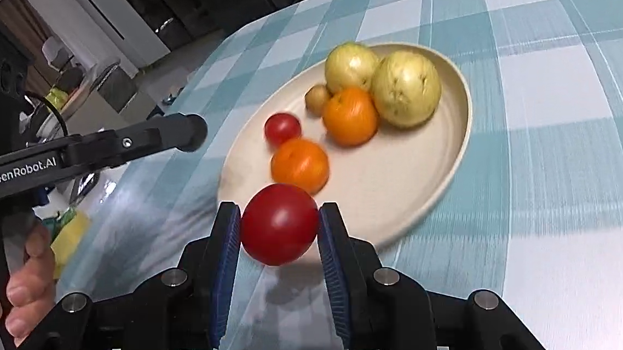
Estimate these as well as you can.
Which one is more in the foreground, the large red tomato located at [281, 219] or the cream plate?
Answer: the large red tomato
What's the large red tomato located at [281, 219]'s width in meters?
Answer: 0.026 m
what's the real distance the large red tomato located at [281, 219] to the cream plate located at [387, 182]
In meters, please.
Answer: 0.107 m
